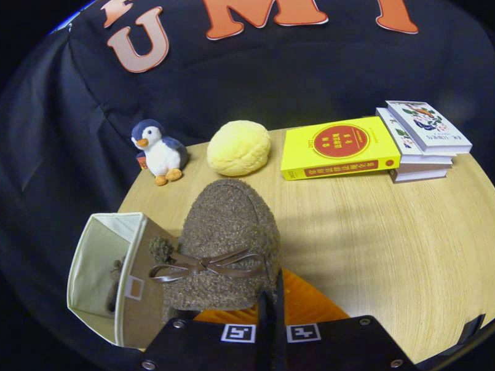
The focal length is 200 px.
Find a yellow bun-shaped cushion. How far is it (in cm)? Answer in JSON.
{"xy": [238, 147], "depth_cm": 44.6}
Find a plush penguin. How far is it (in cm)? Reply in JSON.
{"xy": [159, 152], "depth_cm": 51.9}
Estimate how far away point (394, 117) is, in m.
0.452
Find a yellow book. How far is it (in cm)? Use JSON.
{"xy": [339, 147], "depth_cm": 43.2}
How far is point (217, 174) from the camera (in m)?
0.540
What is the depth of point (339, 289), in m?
0.279
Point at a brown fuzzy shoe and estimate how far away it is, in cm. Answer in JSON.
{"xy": [224, 243], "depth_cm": 12.5}
